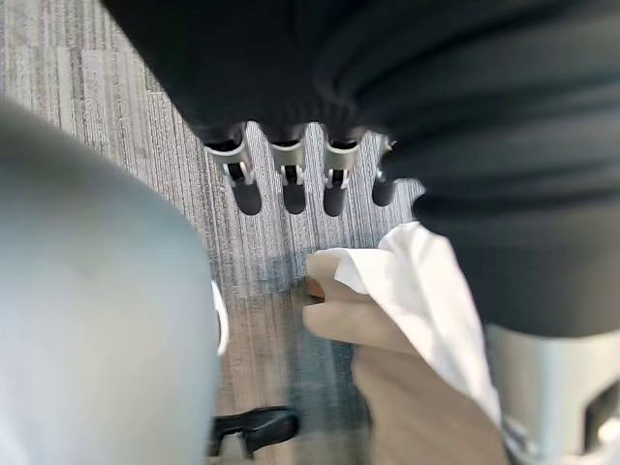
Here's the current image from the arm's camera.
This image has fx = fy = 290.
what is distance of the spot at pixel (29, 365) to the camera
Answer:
9 cm
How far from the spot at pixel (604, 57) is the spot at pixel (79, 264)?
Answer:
14 cm
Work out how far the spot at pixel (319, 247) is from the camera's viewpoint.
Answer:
63 cm
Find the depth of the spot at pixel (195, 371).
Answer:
13 cm
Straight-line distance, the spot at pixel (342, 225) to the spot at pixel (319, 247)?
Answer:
7 cm
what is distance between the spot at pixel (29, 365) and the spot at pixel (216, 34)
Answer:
11 cm
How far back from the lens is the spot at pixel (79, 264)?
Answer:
10 cm
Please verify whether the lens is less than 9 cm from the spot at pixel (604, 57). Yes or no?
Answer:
yes
